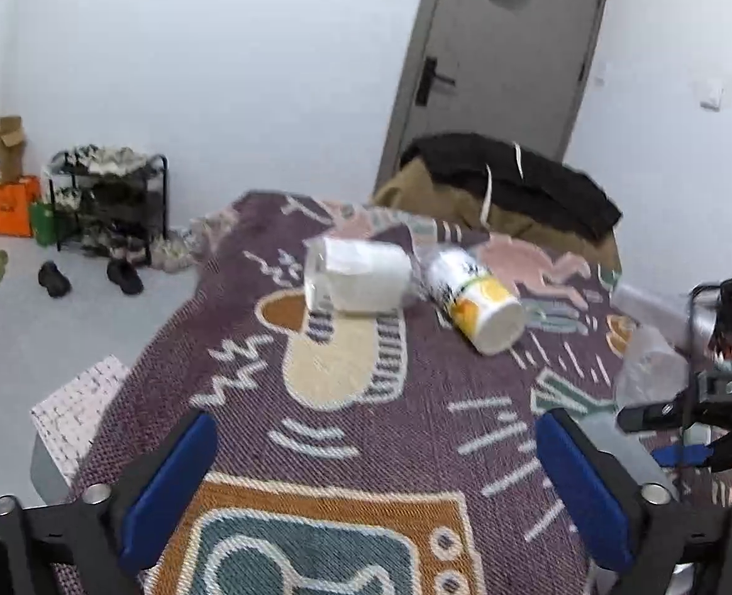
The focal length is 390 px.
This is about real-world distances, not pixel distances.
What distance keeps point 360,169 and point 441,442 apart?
1645 mm

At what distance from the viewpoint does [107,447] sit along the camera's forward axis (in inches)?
6.86

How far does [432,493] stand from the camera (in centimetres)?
22.7

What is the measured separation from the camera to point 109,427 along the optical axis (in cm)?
18.2

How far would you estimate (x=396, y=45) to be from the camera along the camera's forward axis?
56.51 inches

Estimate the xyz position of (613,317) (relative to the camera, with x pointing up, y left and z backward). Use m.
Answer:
(-0.032, -0.388, -0.519)

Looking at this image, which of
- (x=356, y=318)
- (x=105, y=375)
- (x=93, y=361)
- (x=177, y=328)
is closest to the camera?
(x=177, y=328)

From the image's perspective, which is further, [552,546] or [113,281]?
[113,281]

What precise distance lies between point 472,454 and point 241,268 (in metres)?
0.279

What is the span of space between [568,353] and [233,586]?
40.6cm

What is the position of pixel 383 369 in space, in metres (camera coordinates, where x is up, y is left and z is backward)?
(-0.061, -0.015, -0.326)

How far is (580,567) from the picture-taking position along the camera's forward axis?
7.18 inches

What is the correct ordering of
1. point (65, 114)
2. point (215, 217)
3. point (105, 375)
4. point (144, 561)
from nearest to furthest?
point (144, 561) → point (215, 217) → point (105, 375) → point (65, 114)

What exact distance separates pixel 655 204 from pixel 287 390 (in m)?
1.414

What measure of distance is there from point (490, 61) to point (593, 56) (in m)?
0.582

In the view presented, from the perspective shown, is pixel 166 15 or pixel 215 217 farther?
pixel 166 15

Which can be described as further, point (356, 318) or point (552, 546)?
point (356, 318)

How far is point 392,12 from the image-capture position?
1346mm

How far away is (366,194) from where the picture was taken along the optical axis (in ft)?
5.961

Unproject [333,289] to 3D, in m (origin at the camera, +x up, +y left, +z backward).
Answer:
(0.008, 0.030, -0.364)

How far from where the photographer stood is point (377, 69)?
1.496 m

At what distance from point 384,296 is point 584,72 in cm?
188.9

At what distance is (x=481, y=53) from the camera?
4.731 feet
